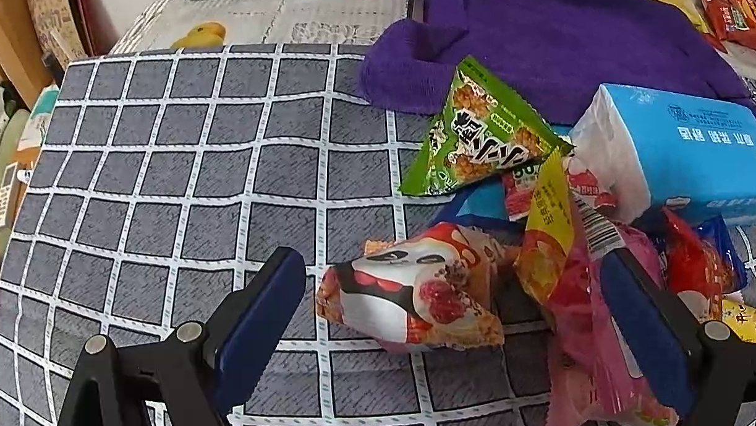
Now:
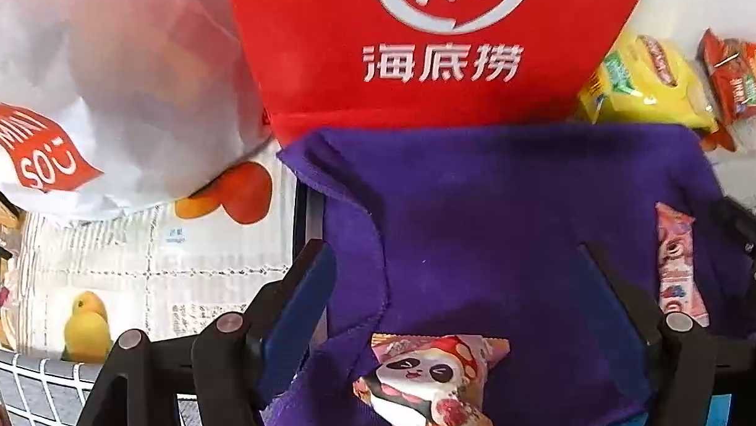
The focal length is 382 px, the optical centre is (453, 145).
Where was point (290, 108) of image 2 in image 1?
out of view
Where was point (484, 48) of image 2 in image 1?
out of view
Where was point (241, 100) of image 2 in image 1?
out of view
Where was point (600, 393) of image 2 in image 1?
hidden
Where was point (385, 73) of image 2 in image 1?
out of view
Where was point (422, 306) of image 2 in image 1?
[490, 38]
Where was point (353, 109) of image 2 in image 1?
out of view
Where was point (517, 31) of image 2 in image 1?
out of view
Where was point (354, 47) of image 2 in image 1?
out of view
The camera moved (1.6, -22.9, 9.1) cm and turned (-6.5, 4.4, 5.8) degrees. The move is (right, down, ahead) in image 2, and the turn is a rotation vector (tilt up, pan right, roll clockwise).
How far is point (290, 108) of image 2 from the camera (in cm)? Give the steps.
Match in image 1: out of view, so can't triangulate
Depth ≈ 22.6 cm
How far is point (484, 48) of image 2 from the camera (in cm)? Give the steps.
Match in image 1: out of view, so can't triangulate
Depth ≈ 21.7 cm
